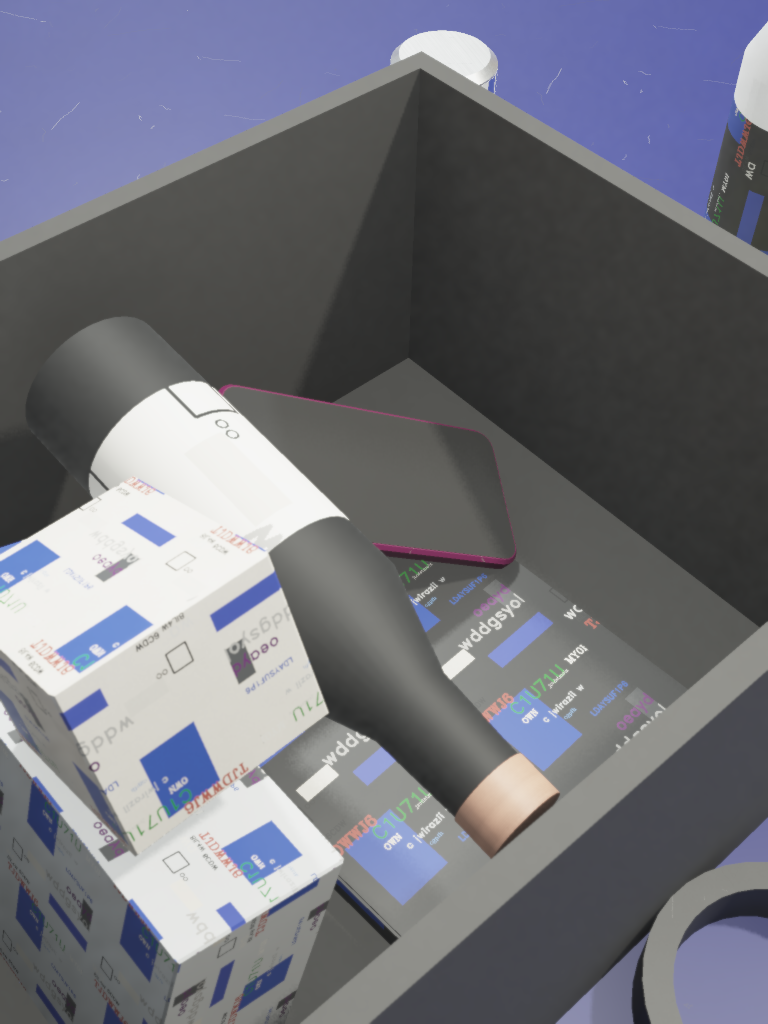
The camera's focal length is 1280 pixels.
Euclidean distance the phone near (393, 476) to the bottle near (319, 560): 135 mm
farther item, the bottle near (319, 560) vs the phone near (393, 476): The phone
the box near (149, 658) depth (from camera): 319 mm
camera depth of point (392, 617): 414 mm
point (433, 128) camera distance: 562 mm
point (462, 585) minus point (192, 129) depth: -259 mm
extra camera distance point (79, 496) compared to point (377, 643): 154 mm
